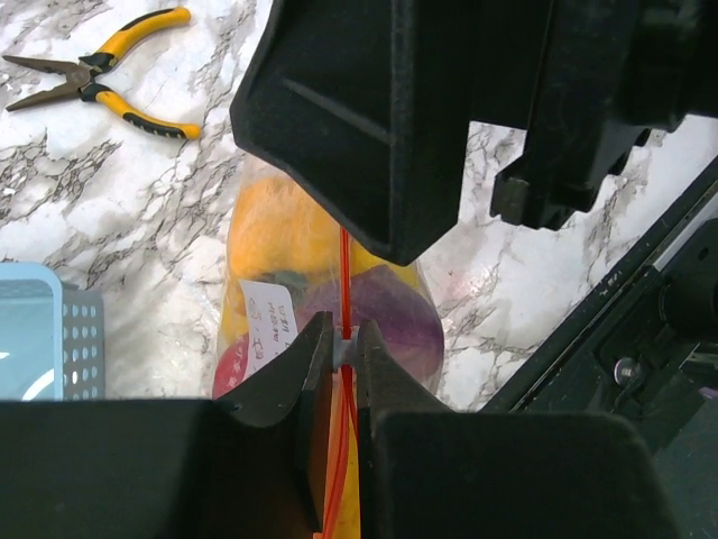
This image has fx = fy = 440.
the spot at (76, 311) to the spot at (138, 42) straight line (mm) = 234
nearest to cam (the spot at (356, 99)|the spot at (138, 42)) = spot at (356, 99)
depth reading for the spot at (76, 311) (mm) = 296
nearest to cam (the spot at (283, 91)|the spot at (583, 372)) = spot at (283, 91)
distance camera to the spot at (640, 404) (mm) = 407
camera depth of the spot at (211, 102) (mm) = 377
